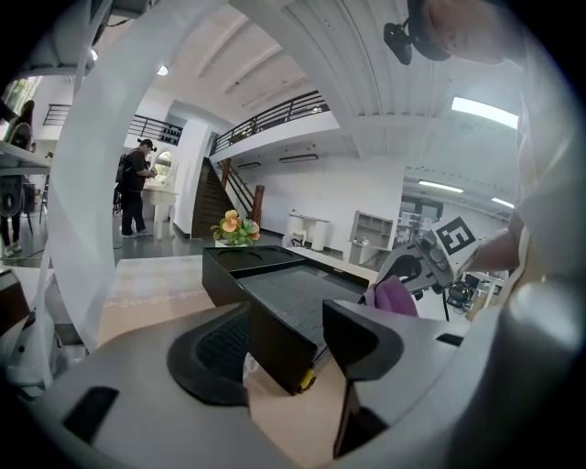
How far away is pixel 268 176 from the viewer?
13.474 ft

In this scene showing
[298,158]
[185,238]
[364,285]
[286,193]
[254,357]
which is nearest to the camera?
[254,357]

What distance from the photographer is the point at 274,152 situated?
3680 millimetres

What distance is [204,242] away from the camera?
2185 millimetres

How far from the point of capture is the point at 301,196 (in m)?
3.613

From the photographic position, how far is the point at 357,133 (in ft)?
6.650

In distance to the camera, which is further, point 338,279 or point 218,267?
point 338,279

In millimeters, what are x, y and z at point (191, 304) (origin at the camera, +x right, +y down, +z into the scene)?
(-159, 113, 184)

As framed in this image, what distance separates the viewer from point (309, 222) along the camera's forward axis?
338.9 centimetres

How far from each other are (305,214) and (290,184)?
3.245 feet

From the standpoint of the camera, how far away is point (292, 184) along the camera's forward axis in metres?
3.722

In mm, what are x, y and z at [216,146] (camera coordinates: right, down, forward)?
(-2892, -3554, 4541)

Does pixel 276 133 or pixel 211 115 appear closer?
pixel 276 133

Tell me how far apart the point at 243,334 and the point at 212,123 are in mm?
6627

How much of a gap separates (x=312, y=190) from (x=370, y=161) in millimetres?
1575

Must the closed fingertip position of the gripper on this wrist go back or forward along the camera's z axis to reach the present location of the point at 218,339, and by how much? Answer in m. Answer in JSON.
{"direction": "back", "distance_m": 0.055}

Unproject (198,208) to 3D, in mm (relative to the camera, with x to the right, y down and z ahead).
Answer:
(-1570, -469, 2105)

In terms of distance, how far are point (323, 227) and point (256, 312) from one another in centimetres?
311.0

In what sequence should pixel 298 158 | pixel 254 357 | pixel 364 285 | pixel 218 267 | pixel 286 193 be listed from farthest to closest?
pixel 286 193 > pixel 298 158 > pixel 364 285 > pixel 218 267 > pixel 254 357

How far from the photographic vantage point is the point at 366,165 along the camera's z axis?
2.764m

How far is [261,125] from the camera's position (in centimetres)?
320.4

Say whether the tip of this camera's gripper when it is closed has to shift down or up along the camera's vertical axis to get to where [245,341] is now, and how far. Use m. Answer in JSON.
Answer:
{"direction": "down", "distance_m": 0.019}

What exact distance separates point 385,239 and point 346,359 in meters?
3.270

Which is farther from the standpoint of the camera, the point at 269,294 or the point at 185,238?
the point at 185,238

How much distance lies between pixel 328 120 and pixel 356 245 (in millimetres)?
2438

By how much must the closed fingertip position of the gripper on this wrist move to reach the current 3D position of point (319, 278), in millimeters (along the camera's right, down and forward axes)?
(47, 27, 137)

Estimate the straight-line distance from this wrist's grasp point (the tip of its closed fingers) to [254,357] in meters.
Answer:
0.100
